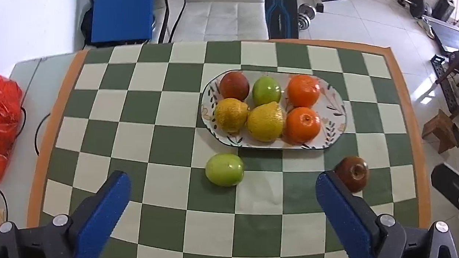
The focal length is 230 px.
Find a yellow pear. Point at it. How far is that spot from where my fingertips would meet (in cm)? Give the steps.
Where the fingertips would meet: pixel (222, 164), depth ≈ 13.1 cm
Yellow pear: pixel (265, 121), depth ≈ 35.1 cm
Ahead = object depth − fingertip depth = 35.1 − 13.1 = 22.0 cm
Right of the fingertips ≈ 6.8 cm
Down from the fingertips ≈ -0.9 cm
Straight-line distance = √(ahead² + right² + down²) = √(22.0² + 6.8² + (-0.9)²) = 23.0 cm
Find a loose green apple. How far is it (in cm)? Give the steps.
Position in the image: (224, 169)
Opposite edges: (205, 169), (244, 171)
Apparent size = √((244 − 205)² + (171 − 169)²) = 39 px
True size ≈ 6.0 cm
Distance from the camera = focal length × true size / apparent size = 230 × 6.0 / 39 = 35.4 cm
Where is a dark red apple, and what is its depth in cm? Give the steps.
Position in the image: (234, 84)
Opposite edges: (219, 83), (249, 87)
Apparent size = √((249 − 219)² + (87 − 83)²) = 30 px
True size ≈ 5.4 cm
Distance from the camera = focal length × true size / apparent size = 230 × 5.4 / 30 = 41.4 cm
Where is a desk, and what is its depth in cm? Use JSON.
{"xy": [162, 225], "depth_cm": 33.4}
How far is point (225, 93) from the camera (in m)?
0.40
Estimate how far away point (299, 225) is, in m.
0.33
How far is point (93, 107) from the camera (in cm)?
44.5
